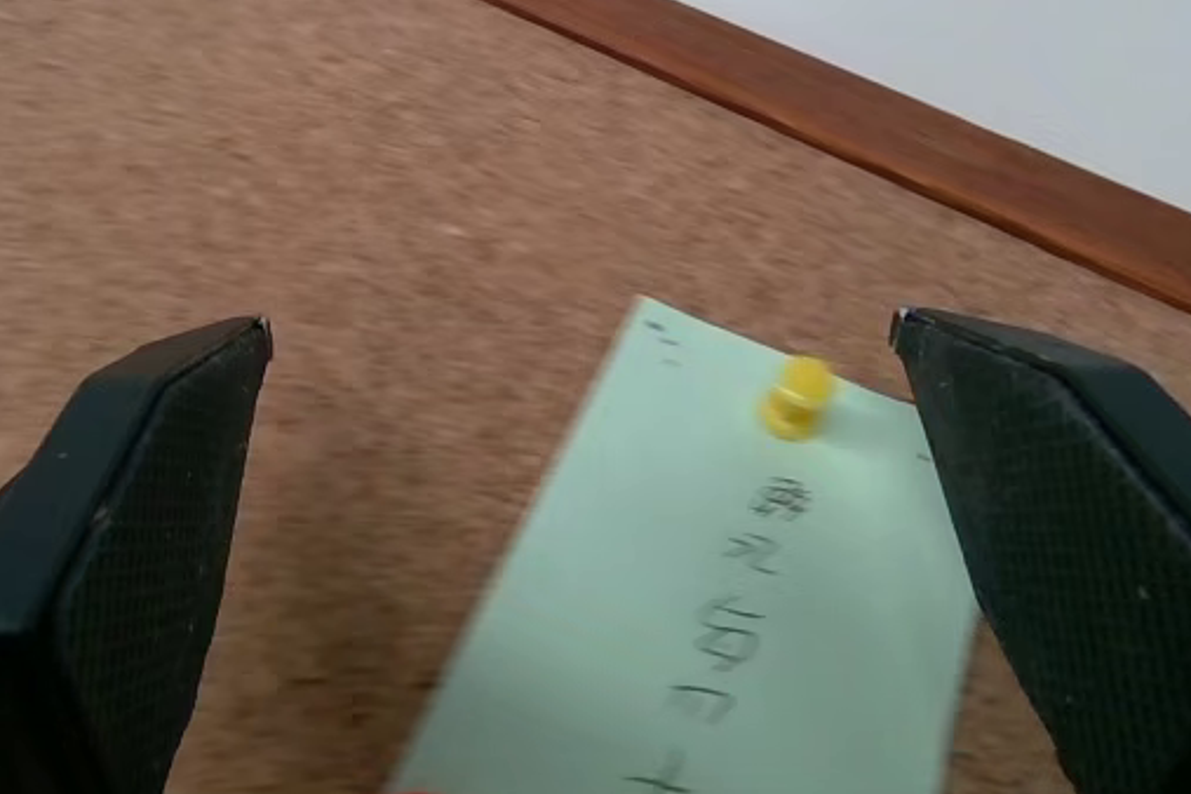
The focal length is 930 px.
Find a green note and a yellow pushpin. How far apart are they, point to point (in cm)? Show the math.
Green note: at (738, 626), depth ≈ 10.3 cm
Yellow pushpin: at (797, 398), depth ≈ 11.1 cm
Difference across the image ≈ 2.6 cm
Depth difference = 11.1 − 10.3 = 0.8 cm
Distance = √(difference across the image² + depth difference²) = √(2.6² + 0.8²) = 2.7 cm
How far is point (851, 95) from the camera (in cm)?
15.2
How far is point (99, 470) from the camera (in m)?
0.066
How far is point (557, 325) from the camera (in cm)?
12.7
